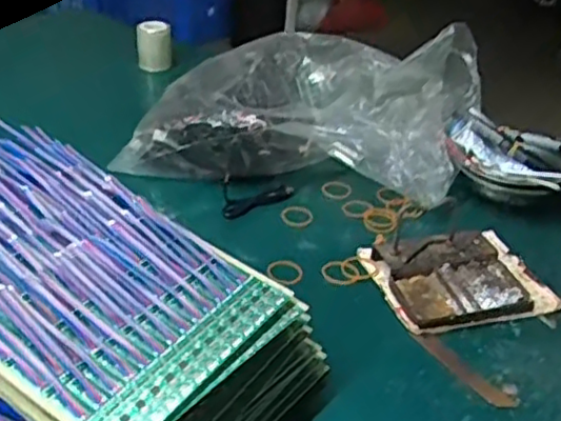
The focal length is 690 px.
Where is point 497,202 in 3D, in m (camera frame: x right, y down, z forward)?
(0.236, -0.009, 0.754)

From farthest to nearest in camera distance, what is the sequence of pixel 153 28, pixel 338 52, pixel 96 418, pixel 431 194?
pixel 153 28, pixel 338 52, pixel 431 194, pixel 96 418

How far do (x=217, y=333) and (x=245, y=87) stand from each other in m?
0.418

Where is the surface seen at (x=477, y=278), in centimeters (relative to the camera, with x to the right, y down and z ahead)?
(18.2, 6.3, 63.9)

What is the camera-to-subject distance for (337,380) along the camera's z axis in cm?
52.5

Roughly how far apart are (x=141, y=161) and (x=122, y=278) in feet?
1.109

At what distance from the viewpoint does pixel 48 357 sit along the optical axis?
1.295 ft

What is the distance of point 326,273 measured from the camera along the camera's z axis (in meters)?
0.642

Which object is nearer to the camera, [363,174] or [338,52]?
[363,174]

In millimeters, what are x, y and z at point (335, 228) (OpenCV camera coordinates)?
(67, 23, 849)

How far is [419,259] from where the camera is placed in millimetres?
634

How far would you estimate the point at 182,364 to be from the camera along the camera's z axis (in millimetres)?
409

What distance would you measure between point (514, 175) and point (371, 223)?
168 mm

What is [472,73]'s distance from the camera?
2.626ft

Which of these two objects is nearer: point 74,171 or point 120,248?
point 120,248

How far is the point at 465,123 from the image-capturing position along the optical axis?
77.9 cm

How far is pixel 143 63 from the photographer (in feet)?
3.441

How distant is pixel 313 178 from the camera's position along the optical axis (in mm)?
832

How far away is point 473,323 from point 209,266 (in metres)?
0.243

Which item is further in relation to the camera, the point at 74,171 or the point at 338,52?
the point at 338,52

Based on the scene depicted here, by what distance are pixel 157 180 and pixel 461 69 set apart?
1.240 feet

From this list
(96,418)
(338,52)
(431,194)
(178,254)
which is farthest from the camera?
(338,52)

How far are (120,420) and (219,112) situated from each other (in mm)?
413
